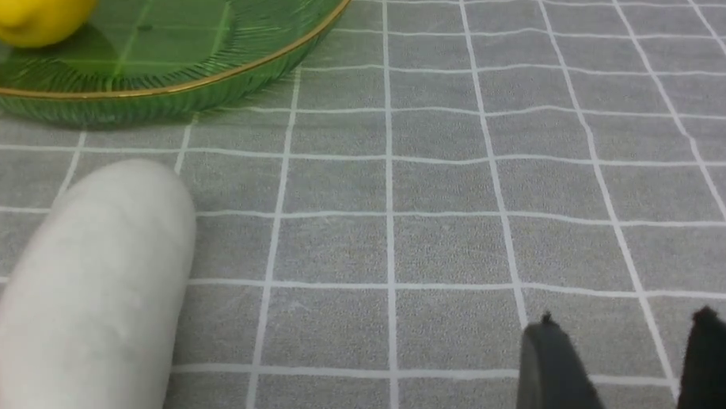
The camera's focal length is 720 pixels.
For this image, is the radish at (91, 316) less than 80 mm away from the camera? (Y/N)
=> N
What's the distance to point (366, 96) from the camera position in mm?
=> approximately 364 mm
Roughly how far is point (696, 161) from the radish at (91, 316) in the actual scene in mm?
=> approximately 265 mm
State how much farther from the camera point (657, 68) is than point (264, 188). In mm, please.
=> approximately 71 mm
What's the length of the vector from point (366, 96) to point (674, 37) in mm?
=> approximately 181 mm
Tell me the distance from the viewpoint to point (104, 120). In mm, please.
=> approximately 327 mm
